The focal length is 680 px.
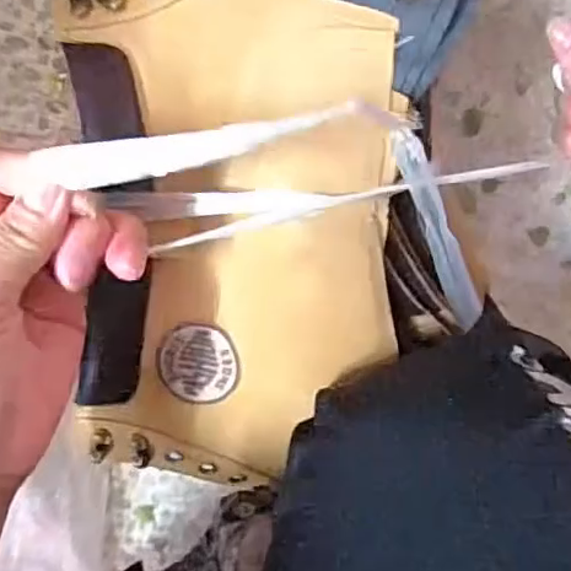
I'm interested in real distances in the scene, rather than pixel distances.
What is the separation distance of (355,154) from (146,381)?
0.141m

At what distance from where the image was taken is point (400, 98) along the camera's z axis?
27.9 centimetres

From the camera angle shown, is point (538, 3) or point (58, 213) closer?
point (58, 213)

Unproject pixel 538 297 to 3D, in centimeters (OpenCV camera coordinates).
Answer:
(20.5, 1.0, 54.0)

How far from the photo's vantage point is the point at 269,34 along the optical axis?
0.954 ft

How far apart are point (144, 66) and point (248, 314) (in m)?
0.120

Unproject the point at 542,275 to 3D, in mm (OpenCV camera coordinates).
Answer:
(208, -8, 538)

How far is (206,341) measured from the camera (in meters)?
0.315

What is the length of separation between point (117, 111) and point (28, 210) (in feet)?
0.283

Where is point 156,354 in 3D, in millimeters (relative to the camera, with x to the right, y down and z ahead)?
(-57, 30, 318)

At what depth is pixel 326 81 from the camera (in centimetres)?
28.2

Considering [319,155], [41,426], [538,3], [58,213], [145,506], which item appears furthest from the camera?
[145,506]

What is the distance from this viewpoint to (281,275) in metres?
0.291

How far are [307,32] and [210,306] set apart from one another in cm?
12.7

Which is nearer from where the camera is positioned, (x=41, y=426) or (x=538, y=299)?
(x=41, y=426)

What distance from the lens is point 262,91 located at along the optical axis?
291mm

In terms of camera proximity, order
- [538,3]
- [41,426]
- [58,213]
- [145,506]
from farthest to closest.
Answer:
1. [145,506]
2. [538,3]
3. [41,426]
4. [58,213]

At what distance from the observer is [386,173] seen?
28.9cm

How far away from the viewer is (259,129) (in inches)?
8.59

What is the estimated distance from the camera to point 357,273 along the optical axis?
0.293 meters

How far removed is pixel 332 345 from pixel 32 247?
0.428 ft

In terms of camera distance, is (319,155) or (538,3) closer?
(319,155)

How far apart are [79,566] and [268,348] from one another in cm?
33.1
